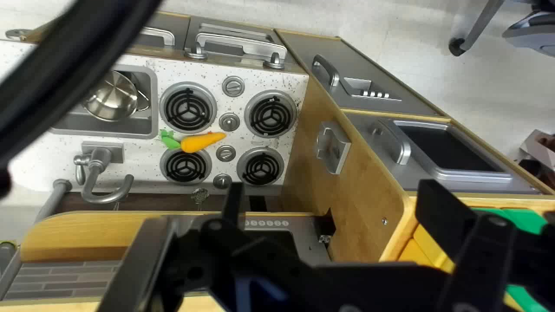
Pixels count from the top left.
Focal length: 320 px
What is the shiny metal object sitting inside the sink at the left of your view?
A silver pot
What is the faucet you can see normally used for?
It is used to run water into a sink.
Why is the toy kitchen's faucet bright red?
It isn't red; it's grey.
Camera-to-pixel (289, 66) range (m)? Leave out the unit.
0.785
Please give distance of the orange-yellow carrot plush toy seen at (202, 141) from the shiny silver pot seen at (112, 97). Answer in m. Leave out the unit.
0.227
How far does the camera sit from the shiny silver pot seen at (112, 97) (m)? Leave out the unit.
0.736
